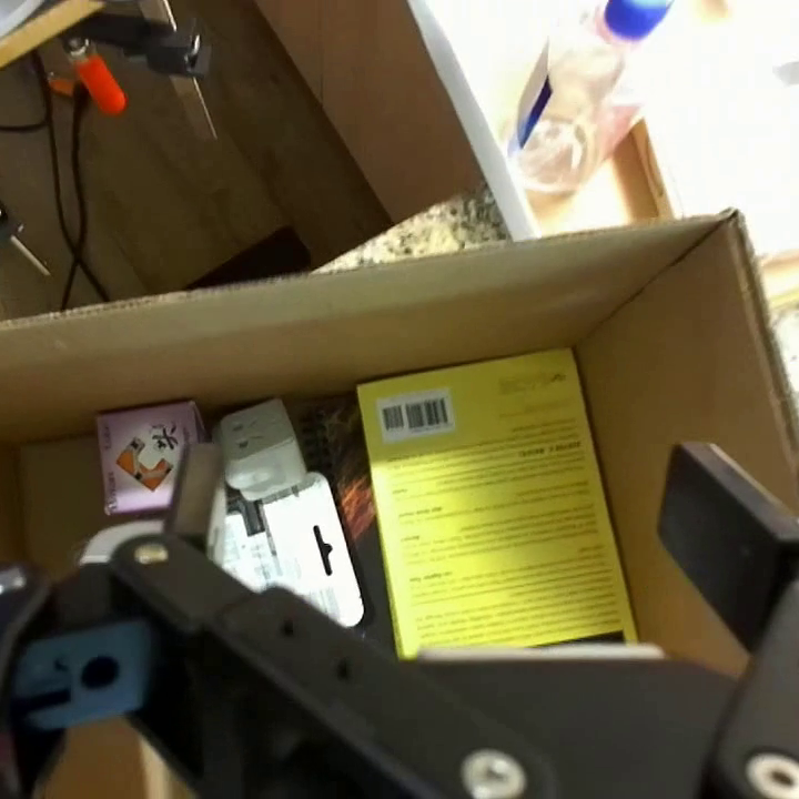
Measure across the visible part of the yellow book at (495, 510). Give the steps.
True size ≈ 14.0 cm
Edges: (379, 528), (604, 494)
Size in the image = √((604 - 379)² + (528 - 494)²) = 228 px
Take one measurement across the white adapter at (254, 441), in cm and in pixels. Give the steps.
True size ≈ 5.8 cm
Edges: (243, 410), (272, 492)
Size in the image = √((272 - 243)² + (492 - 410)²) = 87 px
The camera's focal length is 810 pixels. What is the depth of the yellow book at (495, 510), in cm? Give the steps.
Distance from the camera = focal length × true size / size in the image = 810 × 14.0 / 228 = 49.7 cm
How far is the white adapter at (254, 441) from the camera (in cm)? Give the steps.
Distance from the camera = focal length × true size / size in the image = 810 × 5.8 / 87 = 54.0 cm
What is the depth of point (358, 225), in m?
1.46
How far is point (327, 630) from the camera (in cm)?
9.2
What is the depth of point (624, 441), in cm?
45.9
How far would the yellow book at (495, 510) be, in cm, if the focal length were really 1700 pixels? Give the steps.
Distance from the camera = focal length × true size / size in the image = 1700 × 14.0 / 228 = 104.4 cm
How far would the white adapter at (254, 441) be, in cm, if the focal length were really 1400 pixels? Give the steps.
Distance from the camera = focal length × true size / size in the image = 1400 × 5.8 / 87 = 93.3 cm
